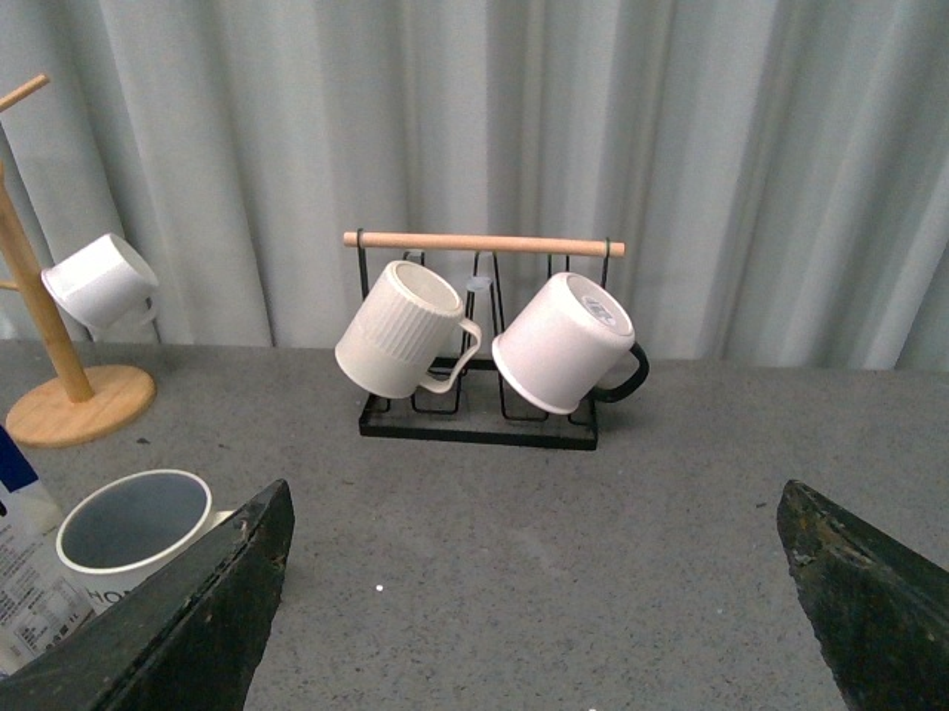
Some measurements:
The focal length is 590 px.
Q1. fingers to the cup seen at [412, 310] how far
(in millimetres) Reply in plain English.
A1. The cup seen at [412, 310] is 387 millimeters away.

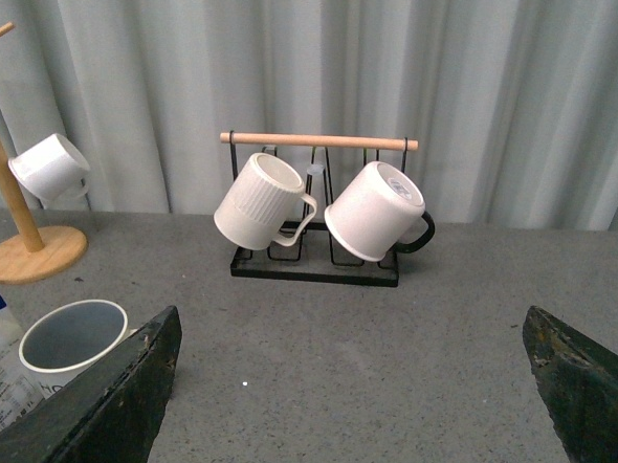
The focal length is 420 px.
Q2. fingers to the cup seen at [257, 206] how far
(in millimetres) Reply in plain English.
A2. The cup seen at [257, 206] is 398 millimeters away.

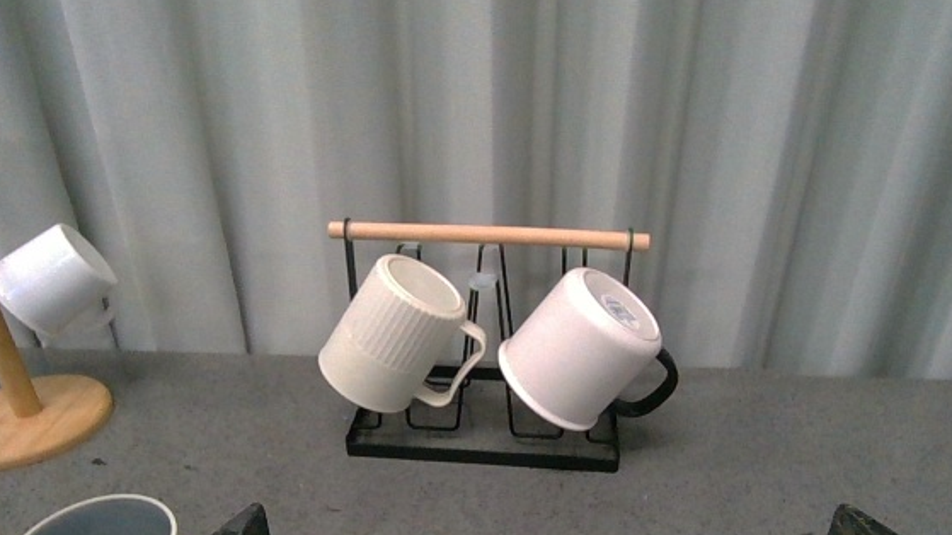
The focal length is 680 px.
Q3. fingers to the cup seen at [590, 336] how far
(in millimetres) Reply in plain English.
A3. The cup seen at [590, 336] is 371 millimeters away.

